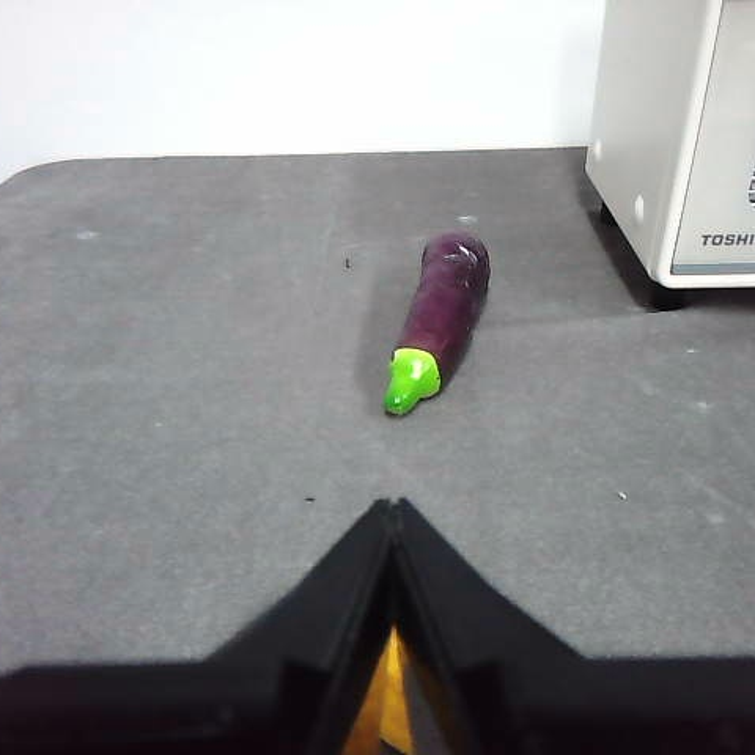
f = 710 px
Question: The oven: nearer than 530 millimeters to the end effector's fingertips? (Y/N)
Answer: Y.

Question: How far left or right of the fingertips is the eggplant? No need to be exact.
Answer: The left-right offset of the eggplant with respect to the end effector is 26 millimeters right.

Question: How far must the end effector move forward until its tips are level with the eggplant? No need to be exact.
Answer: Only counting the approach direction, the eggplant is forward of the fingertip plane by 268 millimeters.

